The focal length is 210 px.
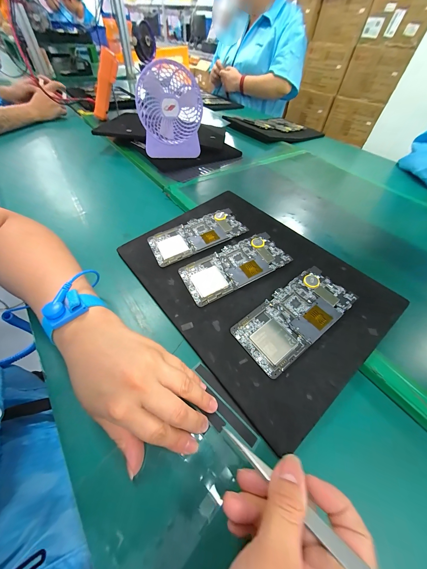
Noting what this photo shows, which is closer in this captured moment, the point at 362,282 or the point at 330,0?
the point at 362,282

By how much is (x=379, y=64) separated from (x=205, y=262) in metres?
1.23

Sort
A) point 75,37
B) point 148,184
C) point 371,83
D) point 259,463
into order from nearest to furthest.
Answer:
1. point 259,463
2. point 148,184
3. point 371,83
4. point 75,37

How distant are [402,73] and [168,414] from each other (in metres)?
1.38

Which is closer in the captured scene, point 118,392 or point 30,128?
point 118,392

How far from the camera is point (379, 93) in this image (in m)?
0.90

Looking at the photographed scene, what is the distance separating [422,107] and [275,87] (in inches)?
23.38

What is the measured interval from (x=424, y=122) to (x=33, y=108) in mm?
1440

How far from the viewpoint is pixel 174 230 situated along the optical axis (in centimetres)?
35.2

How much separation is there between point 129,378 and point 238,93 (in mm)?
1337

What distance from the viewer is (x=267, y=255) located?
30.8cm

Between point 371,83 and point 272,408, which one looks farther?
point 371,83

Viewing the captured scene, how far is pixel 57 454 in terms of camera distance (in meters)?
0.23

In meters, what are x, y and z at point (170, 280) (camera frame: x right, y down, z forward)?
(-0.063, -0.005, 0.302)

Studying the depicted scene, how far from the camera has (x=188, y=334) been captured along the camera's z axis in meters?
0.26

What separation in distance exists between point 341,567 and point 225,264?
0.900 ft

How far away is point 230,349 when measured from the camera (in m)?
0.24

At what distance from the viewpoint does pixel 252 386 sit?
21.8cm

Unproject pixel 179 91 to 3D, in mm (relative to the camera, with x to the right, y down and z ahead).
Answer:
(-75, -428, 456)

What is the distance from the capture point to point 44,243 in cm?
26.1

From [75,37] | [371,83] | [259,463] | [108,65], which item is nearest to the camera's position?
[259,463]

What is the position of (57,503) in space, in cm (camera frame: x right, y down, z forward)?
(-15.7, 22.1, 20.7)

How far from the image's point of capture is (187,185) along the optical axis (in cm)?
46.1
